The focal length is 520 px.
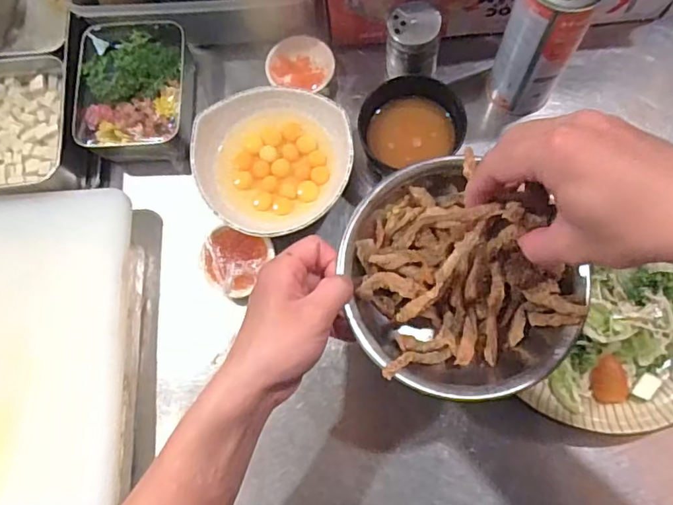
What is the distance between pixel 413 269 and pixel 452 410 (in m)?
0.169

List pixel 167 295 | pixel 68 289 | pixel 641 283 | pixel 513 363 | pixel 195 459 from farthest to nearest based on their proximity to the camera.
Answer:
pixel 167 295
pixel 68 289
pixel 641 283
pixel 513 363
pixel 195 459

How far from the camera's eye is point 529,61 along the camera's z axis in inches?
17.95

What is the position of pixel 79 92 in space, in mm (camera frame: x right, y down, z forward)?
(-251, -156, 517)

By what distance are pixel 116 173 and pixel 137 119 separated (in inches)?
2.73

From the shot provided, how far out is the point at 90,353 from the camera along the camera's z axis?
1.540ft

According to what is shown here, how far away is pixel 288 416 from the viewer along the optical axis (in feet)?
1.572

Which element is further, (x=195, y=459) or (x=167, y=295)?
(x=167, y=295)

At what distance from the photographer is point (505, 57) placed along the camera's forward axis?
0.487m

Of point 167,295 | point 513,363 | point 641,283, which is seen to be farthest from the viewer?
point 167,295

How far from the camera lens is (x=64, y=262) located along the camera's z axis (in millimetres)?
486

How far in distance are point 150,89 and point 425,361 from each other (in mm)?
378

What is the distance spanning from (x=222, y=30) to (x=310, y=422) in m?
0.442

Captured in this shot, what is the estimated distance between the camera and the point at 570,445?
0.458 metres

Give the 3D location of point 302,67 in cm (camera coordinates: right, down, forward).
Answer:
(-3.7, -19.9, 56.4)

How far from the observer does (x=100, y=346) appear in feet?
1.540

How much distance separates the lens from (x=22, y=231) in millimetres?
501

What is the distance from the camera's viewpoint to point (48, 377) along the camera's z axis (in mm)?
471

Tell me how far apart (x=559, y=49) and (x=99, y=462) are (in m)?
0.527

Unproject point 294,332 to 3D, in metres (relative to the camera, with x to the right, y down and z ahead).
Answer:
(-0.026, 0.050, 0.329)

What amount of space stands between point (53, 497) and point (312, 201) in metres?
0.340

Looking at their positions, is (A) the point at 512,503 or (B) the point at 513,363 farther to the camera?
(A) the point at 512,503

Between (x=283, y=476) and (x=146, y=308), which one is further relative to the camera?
(x=146, y=308)
